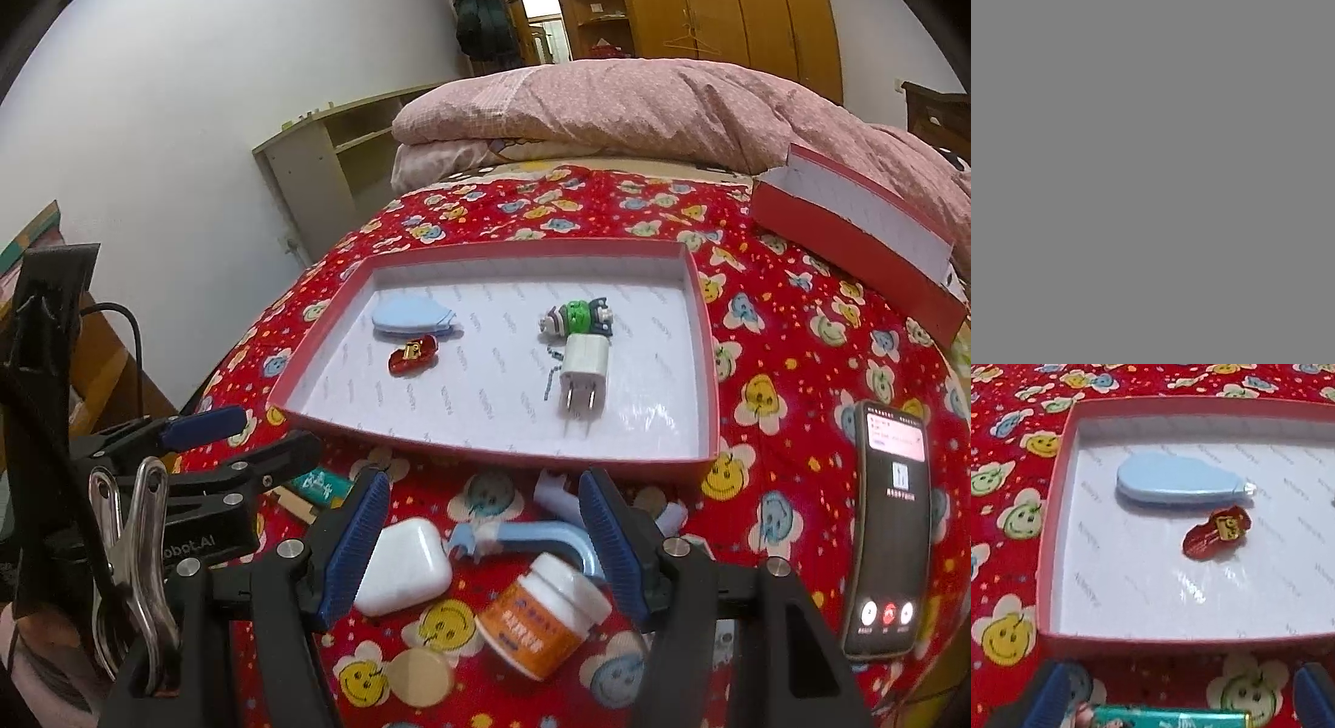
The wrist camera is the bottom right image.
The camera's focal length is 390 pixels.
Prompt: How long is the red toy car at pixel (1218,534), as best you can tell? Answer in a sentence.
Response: It comes to about 4.2 centimetres.

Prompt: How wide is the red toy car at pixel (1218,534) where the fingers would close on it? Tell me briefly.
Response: Something like 2.2 centimetres.

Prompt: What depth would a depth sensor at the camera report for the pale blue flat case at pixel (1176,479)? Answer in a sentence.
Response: Its depth is about 22.7 centimetres.

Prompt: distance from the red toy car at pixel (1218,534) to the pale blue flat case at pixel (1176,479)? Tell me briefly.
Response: About 4.6 centimetres apart.

